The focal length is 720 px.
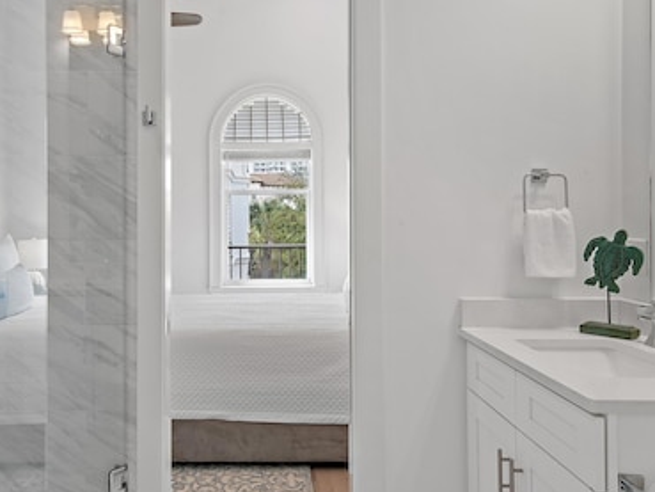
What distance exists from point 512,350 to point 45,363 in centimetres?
130

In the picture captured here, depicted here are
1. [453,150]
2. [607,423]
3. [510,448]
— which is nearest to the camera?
[607,423]

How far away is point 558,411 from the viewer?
1.72 m

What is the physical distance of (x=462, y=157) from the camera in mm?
2525

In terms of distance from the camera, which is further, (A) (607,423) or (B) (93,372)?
(B) (93,372)

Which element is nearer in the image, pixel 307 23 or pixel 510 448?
pixel 510 448

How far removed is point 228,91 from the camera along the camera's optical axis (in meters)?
5.55

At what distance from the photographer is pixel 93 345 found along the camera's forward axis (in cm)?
221

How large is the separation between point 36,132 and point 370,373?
1.32 metres

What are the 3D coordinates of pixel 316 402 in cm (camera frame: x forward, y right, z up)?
(339, -6, -73)

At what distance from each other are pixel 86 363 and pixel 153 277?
0.37 meters

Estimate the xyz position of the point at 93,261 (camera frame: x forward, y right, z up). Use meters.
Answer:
(2.20, -0.74, -0.05)

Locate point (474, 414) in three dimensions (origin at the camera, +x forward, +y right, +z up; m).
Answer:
(2.38, 0.47, -0.54)

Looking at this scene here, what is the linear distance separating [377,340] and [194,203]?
3416mm

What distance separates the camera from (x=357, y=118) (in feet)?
8.08

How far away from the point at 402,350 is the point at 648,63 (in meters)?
1.22

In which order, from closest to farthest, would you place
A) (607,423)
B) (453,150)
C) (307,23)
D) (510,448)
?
1. (607,423)
2. (510,448)
3. (453,150)
4. (307,23)

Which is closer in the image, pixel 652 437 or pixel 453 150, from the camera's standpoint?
pixel 652 437

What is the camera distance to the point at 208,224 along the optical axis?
5.60 meters

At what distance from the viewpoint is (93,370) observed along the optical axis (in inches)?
87.2

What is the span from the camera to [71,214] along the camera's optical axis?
2114 millimetres

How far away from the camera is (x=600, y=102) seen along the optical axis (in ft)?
8.41

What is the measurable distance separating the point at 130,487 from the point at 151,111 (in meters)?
1.27
